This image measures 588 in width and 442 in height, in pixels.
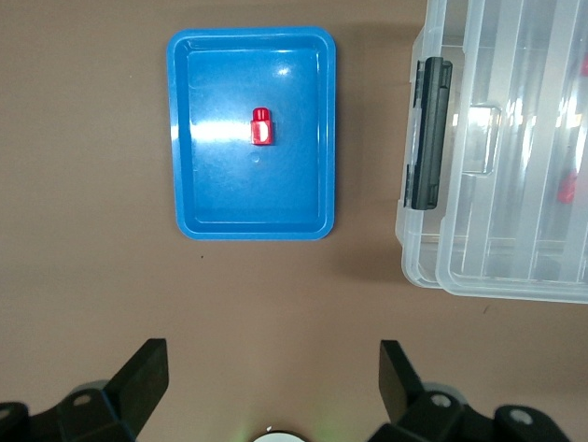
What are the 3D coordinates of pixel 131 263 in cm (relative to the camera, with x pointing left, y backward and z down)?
(29.4, -65.1, 7.8)

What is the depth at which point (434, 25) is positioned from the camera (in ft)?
1.37

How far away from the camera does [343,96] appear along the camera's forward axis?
1.942 feet

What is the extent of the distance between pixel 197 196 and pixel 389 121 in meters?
0.35

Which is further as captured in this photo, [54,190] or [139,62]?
[54,190]

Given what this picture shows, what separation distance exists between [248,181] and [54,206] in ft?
1.15

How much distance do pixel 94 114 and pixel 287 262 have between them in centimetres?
41.3

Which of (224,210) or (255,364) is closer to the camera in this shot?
(224,210)

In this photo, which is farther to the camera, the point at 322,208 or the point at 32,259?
the point at 32,259

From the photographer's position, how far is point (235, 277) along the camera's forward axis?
2.130 feet

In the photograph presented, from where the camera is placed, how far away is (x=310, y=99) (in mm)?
592

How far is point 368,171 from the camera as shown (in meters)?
0.61

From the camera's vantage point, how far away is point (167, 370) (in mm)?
154

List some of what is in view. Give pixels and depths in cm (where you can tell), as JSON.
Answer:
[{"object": "black latch", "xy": [429, 147], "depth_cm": 43.6}, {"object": "red block", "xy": [261, 125], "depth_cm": 57.2}, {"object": "box", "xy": [497, 267]}, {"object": "blue tray", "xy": [186, 136], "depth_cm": 59.8}]

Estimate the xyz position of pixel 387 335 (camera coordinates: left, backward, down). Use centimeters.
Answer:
(-17.2, -65.9, 20.9)

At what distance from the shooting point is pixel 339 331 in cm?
66.1

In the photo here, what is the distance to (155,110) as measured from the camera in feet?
1.98

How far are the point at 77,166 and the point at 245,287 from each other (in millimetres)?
359
